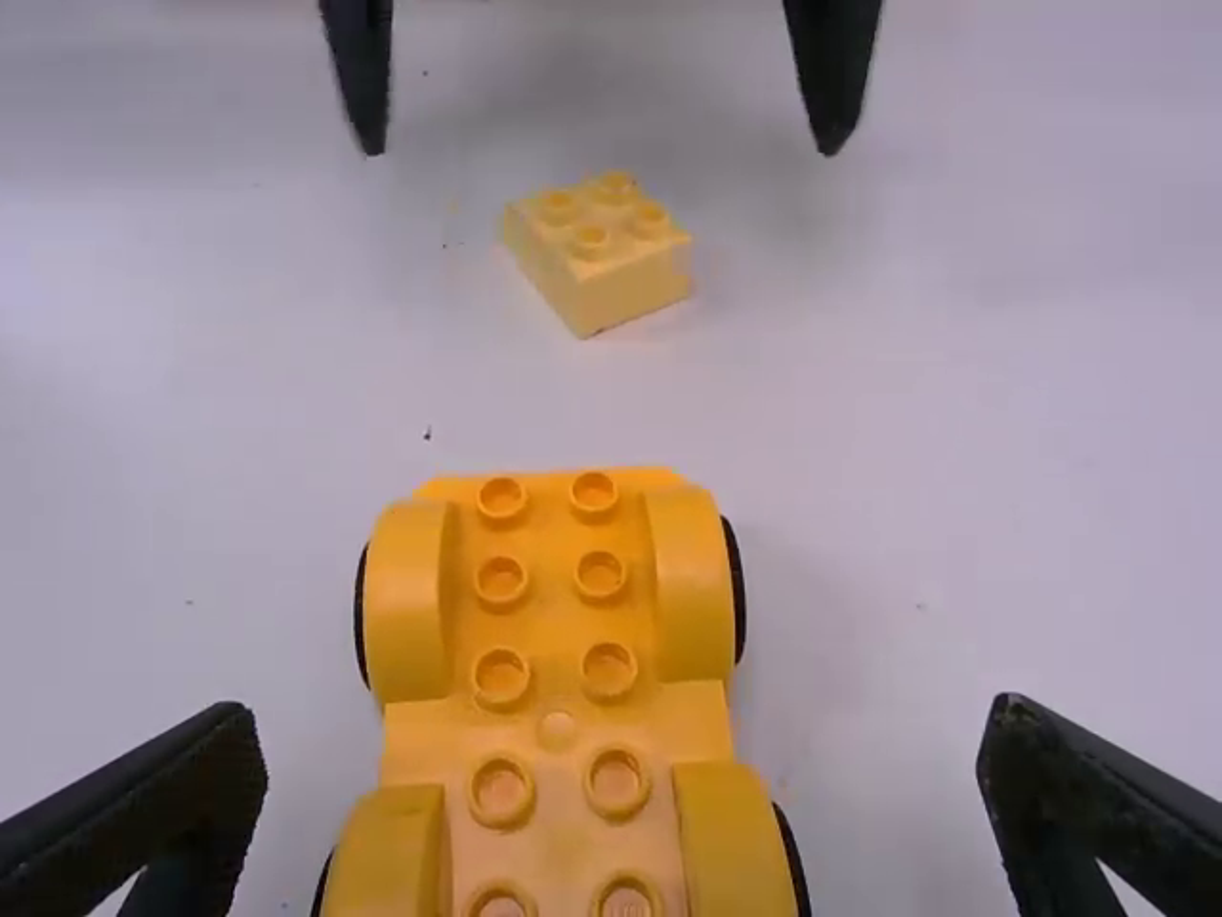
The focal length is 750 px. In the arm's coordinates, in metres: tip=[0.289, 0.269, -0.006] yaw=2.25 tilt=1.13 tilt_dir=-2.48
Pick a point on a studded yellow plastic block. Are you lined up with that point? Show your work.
Studded yellow plastic block: pixel (600, 247)
Going straight down, the gripper lands at: (617, 769)
Gap right in the picture ≈ -0.004 m
Gap up in the picture ≈ 0.121 m
Picture right, in the arm's axes = (cos(yaw), sin(yaw)) = (cos(2.25), sin(2.25)) = (-0.628, 0.778)
Picture up, in the arm's axes = (-sin(yaw), cos(yaw)) = (-0.778, -0.628)
Move = gap right × picture right + gap up × picture up = -0.004 × (-0.628, 0.778) + 0.121 × (-0.778, -0.628) = (-0.092, -0.079) m
Goal = tip + move = (0.289, 0.269) + (-0.092, -0.079) = (0.197, 0.190) m
Length of the move = √((-0.092)² + (-0.079)²) = 0.121 m
Lined up (within 0.02 m)? 0.121 ≥ 0.02, so no
